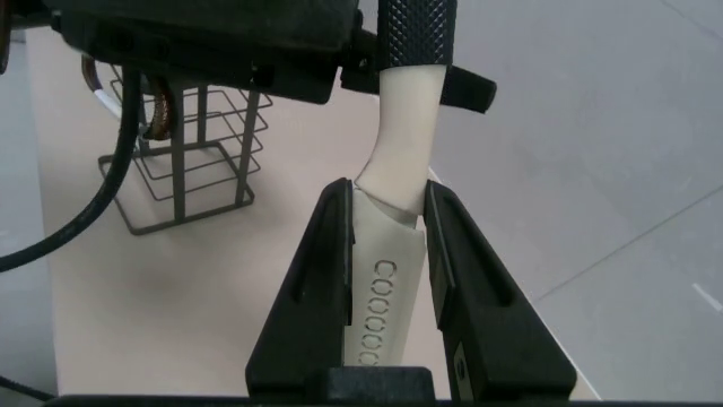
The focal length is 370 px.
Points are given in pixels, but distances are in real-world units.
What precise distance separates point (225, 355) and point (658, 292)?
49.0 centimetres

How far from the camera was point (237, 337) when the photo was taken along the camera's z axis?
377 mm

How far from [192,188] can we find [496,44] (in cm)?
47.8

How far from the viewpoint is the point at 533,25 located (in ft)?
1.657

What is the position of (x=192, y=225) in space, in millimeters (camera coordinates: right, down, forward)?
(-198, 26, 433)

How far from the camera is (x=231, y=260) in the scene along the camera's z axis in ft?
1.400

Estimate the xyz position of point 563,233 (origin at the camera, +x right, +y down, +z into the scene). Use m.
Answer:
(0.279, 0.042, 0.507)

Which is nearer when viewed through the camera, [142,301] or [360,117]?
[142,301]

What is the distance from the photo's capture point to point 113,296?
0.348m

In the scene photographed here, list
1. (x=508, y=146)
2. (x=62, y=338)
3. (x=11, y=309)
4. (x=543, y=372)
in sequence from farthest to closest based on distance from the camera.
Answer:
1. (x=11, y=309)
2. (x=508, y=146)
3. (x=62, y=338)
4. (x=543, y=372)

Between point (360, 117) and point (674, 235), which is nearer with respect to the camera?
point (674, 235)

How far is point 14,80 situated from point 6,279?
82.1 centimetres

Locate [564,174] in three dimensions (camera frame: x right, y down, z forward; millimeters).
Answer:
(275, -39, 496)

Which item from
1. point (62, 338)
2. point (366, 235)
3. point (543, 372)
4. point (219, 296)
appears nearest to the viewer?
point (543, 372)

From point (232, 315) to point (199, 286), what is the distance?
47 millimetres

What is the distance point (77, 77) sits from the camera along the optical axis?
494 millimetres

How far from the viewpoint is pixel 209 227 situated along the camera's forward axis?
1.450 feet

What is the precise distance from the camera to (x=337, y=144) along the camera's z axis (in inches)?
26.37

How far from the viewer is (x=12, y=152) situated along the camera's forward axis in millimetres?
1143

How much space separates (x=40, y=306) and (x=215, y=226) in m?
0.834

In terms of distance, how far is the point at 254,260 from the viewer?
1.448 ft

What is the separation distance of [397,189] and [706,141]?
451 mm

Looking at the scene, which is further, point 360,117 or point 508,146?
point 360,117
